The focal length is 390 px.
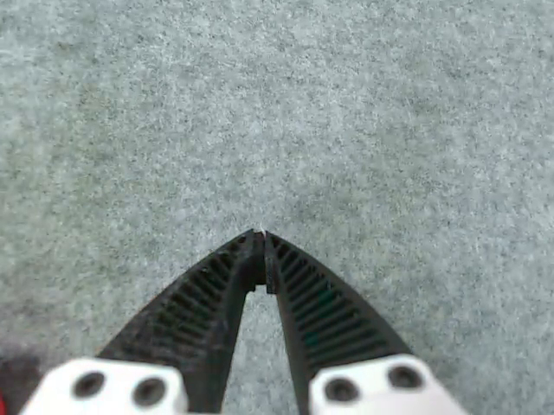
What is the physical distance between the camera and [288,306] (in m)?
0.101

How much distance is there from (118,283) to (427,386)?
0.434 ft

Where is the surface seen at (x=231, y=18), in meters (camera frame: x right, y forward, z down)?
(-0.021, 0.202, -0.094)

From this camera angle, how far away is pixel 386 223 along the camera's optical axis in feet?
0.627

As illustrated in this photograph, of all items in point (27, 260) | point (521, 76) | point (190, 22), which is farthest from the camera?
point (521, 76)

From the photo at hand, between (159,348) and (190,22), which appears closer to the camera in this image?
(159,348)

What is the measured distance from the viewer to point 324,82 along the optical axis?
20.3cm

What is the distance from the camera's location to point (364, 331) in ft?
0.291

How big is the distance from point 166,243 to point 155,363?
0.094 m

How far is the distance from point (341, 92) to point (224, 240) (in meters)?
0.097

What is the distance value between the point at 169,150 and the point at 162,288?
0.062 metres

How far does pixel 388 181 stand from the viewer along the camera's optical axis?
196 mm

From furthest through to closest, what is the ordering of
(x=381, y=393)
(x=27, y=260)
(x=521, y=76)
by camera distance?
(x=521, y=76)
(x=27, y=260)
(x=381, y=393)

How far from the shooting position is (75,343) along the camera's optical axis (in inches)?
6.28

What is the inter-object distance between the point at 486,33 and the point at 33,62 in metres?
0.238

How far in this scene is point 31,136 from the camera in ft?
0.572

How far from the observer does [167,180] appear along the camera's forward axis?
17.9 cm

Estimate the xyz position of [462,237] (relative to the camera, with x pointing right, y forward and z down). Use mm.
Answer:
(94, 196, 18)

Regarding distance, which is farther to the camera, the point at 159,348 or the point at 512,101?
the point at 512,101

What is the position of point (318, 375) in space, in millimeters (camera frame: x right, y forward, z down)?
(9, 78, 34)

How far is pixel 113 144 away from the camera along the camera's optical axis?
0.179 metres

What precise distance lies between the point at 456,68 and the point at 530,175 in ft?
0.229
